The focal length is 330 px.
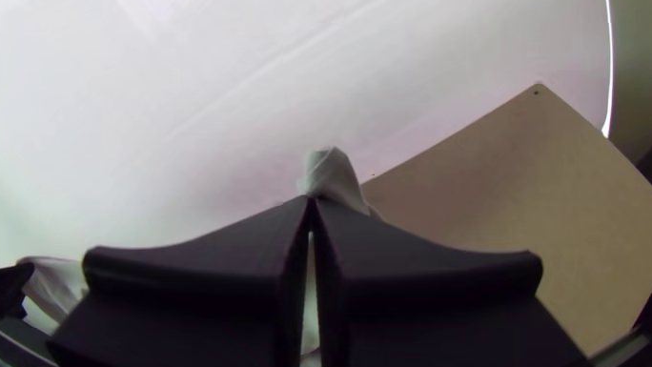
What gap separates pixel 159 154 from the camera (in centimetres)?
46.5

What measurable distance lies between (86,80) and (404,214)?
0.491m

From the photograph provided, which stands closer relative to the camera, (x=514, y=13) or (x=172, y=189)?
(x=514, y=13)

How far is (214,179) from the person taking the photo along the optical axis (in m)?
0.503

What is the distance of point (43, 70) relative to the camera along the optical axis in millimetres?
342

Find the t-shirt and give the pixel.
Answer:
(331, 174)

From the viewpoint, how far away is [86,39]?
0.330 m

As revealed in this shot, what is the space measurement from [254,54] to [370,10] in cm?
15.9

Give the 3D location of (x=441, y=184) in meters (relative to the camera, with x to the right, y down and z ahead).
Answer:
(0.153, 0.005, 0.419)

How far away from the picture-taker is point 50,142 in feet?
1.391

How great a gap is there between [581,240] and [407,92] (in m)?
0.308

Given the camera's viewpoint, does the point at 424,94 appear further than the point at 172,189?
No

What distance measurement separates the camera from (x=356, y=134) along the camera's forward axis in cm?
47.5

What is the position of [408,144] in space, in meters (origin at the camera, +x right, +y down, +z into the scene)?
(0.127, -0.058, 0.493)

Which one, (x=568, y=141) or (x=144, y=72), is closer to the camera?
(x=568, y=141)

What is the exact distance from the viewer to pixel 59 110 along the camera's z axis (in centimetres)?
39.0

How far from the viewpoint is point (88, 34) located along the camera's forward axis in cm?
32.6

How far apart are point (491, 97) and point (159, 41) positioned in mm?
496
